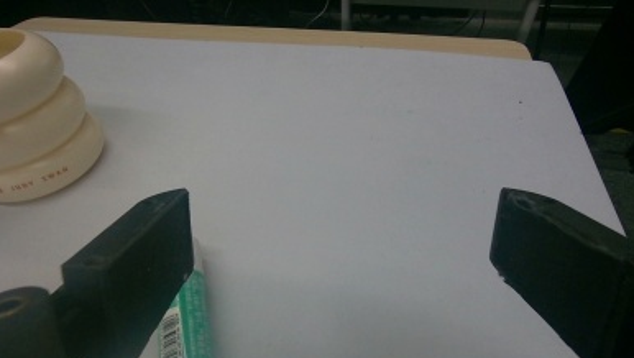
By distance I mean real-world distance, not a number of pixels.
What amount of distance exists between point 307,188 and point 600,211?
195 millimetres

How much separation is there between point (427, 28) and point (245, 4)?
0.975 m

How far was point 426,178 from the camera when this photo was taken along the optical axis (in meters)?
0.265

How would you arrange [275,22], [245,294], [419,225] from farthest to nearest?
[275,22], [419,225], [245,294]

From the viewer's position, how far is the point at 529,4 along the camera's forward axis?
1.400 metres

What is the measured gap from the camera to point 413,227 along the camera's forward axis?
0.234m

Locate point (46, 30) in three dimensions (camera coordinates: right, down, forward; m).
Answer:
(-0.436, -0.240, 0.563)

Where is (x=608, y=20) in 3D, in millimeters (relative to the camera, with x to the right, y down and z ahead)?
(846, -460, 1058)

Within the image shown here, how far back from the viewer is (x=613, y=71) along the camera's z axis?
1064 mm

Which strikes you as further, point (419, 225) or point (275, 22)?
point (275, 22)

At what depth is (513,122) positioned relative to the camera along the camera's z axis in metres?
0.307

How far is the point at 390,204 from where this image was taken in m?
0.249

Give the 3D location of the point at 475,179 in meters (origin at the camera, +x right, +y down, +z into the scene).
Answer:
(0.115, 0.001, 0.261)

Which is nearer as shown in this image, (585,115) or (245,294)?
(245,294)

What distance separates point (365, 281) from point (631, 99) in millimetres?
1284

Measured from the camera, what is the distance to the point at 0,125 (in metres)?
0.215

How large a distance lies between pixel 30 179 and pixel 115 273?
0.242 meters

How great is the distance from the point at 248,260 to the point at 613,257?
0.615 feet

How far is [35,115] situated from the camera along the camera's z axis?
22.4cm

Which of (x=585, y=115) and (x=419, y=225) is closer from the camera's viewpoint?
(x=419, y=225)

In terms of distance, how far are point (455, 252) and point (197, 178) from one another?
19.1 cm

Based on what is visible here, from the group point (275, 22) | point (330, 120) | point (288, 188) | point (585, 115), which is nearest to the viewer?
point (288, 188)

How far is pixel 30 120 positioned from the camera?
222 millimetres
